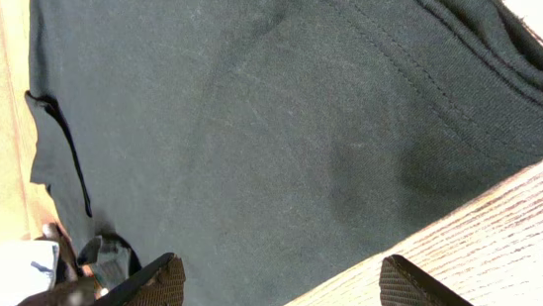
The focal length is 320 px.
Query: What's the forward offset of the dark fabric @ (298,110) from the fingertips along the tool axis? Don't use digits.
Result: Eight centimetres.
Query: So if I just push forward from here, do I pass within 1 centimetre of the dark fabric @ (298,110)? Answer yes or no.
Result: No.
